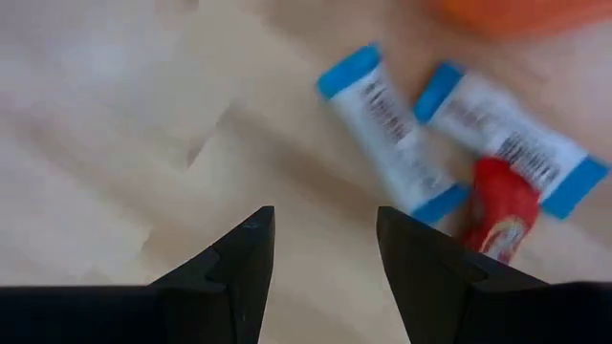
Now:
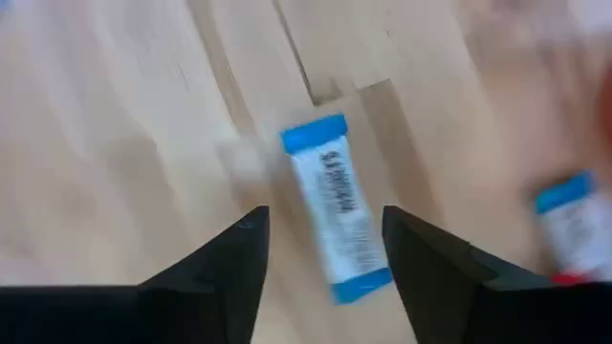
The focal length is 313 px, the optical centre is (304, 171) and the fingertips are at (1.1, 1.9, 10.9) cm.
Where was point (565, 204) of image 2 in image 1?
[447, 96]
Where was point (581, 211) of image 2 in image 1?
[462, 96]
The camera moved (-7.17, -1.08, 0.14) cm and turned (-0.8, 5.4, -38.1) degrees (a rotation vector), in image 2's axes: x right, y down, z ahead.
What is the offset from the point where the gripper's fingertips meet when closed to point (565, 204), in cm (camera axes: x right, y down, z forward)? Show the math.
Match in image 1: (447, 96)
Lens distortion: small
Without the rotation = (447, 96) rotated by (0.8, -5.4, 38.1) degrees = (431, 186)
Shift in x = 431 - 565 = -134 px
Pixels from centre = 431 - 304 = 127 px
Depth = (focal length × move right - pixels from centre × move ahead) / shift = (313 × (-7.17) - 127 × 0.14) / (-134) = (-2244.21 - 17.78) / (-134) = -2261.99 / (-134) = 16.9 cm
Right of the camera ≈ 14.3 cm
Down from the camera ≈ 1.8 cm
From the fingertips = (right, down, depth) - fingertips = (14.3, 1.8, 16.9) - (1.1, 1.9, 10.9) = (13.2, -0.1, 6.0) cm
Would closing now pinch that exact spot? no
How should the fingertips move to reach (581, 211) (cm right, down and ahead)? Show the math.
Match in image 1: (462, 96)
Lens distortion: small
Without the rotation = (462, 96) rotated by (0.8, -5.4, 38.1) degrees = (442, 195)
Shift in x = 442 - 581 = -139 px
Pixels from centre = 442 - 304 = 138 px
Depth = (focal length × move right - pixels from centre × move ahead) / shift = (313 × (-7.17) - 138 × 0.14) / (-139) = (-2244.21 - 19.32) / (-139) = -2263.53 / (-139) = 16.3 cm
Right of the camera ≈ 14.7 cm
Down from the camera ≈ 2.1 cm
From the fingertips = (right, down, depth) - fingertips = (14.7, 2.1, 16.3) - (1.1, 1.9, 10.9) = (13.6, 0.2, 5.4) cm
Would closing now pinch that exact spot? no
